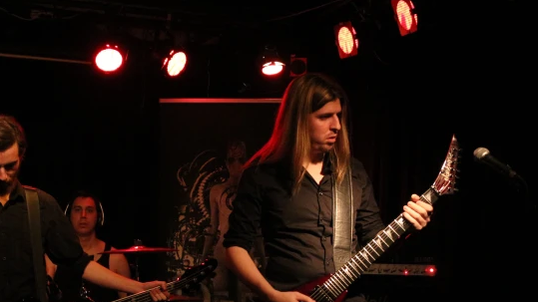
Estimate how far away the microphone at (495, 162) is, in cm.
299.4
